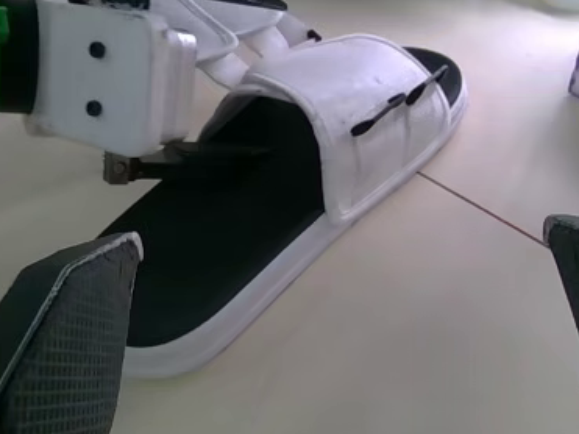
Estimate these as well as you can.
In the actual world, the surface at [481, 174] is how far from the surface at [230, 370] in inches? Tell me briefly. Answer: Estimated: 6.9 inches.
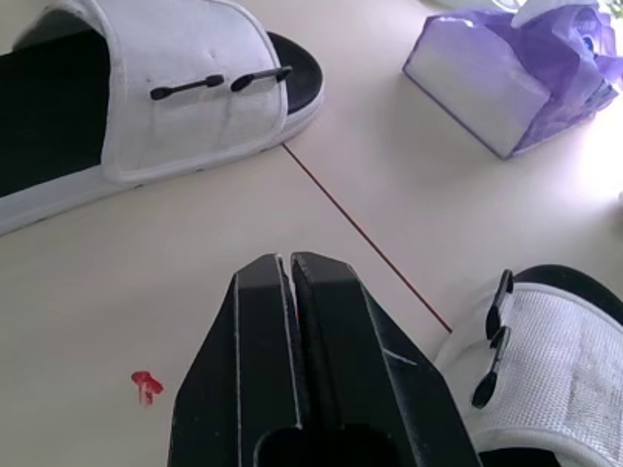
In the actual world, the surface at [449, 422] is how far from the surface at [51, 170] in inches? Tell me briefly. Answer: Estimated: 8.6 inches.
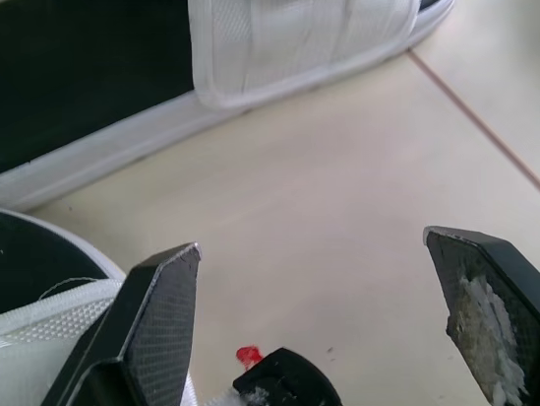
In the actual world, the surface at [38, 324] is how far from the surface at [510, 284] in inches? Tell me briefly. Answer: Estimated: 4.8 inches.
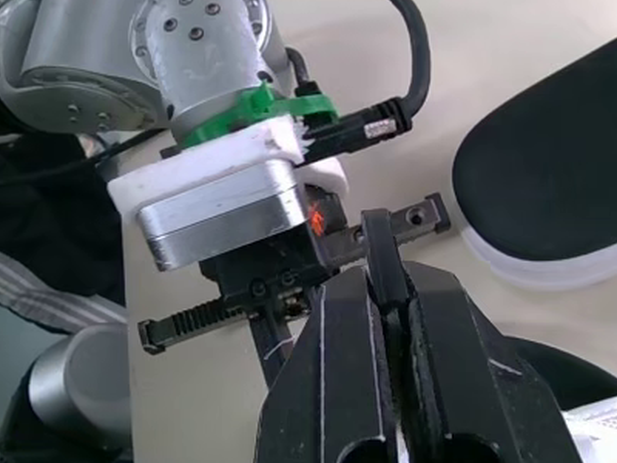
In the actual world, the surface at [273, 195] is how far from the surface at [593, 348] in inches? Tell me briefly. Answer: Estimated: 5.2 inches.
